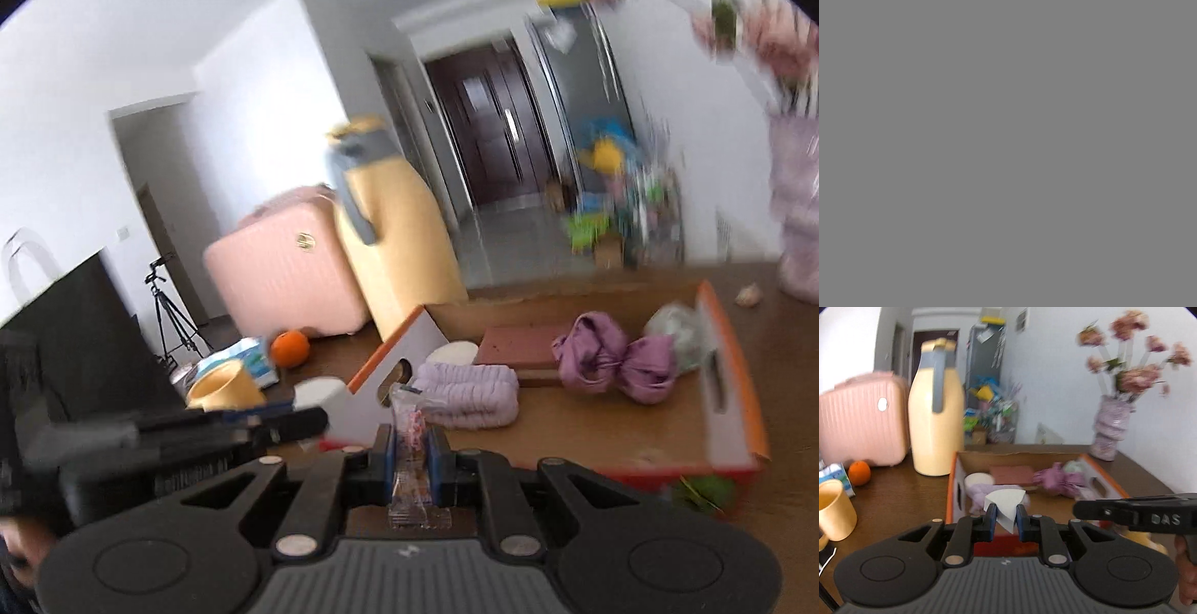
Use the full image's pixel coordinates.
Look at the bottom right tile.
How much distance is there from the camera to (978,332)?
2245 millimetres

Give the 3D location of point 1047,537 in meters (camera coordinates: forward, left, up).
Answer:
(0.074, -0.018, -0.033)

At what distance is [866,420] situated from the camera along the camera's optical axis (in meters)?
0.32

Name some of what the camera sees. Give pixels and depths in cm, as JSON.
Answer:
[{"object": "lilac towel roll", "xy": [977, 491], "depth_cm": 30.8}, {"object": "small white bowl", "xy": [978, 478], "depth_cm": 36.3}, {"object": "yellow jug", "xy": [937, 413], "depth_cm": 33.5}]

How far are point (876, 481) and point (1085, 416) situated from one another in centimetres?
109.4

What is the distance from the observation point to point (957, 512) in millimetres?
251

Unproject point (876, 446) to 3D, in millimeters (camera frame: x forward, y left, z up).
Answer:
(358, 334, 47)

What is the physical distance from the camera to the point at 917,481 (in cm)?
38.0

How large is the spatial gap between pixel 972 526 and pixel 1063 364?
1.38 meters

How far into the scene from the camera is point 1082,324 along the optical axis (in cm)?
82.7

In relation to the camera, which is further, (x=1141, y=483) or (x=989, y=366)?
(x=989, y=366)

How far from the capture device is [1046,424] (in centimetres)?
146.7

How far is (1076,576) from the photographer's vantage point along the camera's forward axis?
0.05 m

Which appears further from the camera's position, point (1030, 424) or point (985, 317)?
point (985, 317)

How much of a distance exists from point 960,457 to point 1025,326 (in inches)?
81.23

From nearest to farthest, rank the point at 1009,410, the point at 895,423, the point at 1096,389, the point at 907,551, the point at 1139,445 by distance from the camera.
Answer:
1. the point at 907,551
2. the point at 895,423
3. the point at 1139,445
4. the point at 1096,389
5. the point at 1009,410

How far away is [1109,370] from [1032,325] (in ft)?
5.34

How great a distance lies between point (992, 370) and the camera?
2683 mm
